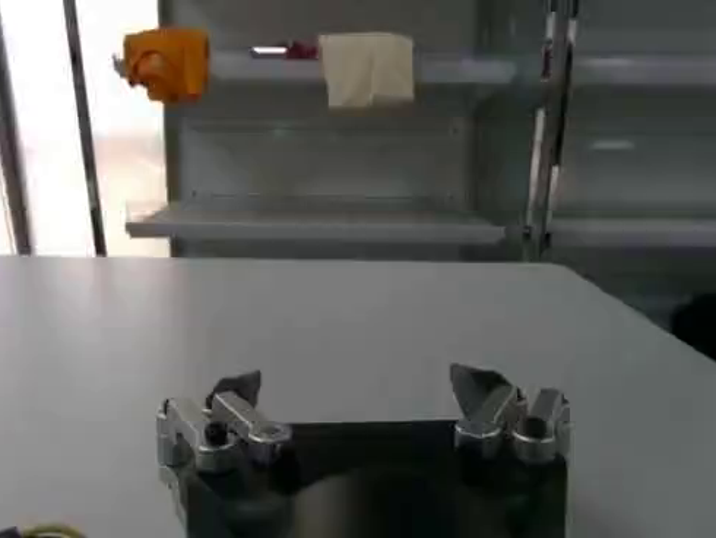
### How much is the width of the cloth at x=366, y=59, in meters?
0.194 m

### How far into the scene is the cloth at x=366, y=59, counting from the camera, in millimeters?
1048 mm

